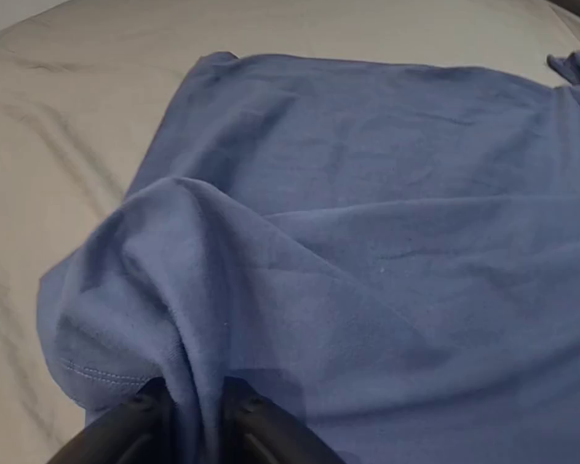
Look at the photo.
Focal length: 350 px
(1) More than 0.16 m between the camera and pixel (259, 68)? Yes or no?
Solution: Yes.
(2) I need to know if pixel (409, 352) is closer than 0.3 m to the camera. Yes or no?
Solution: Yes.
(3) Looking at this photo, what's the depth of pixel (277, 77)?
Solution: 0.310 m.
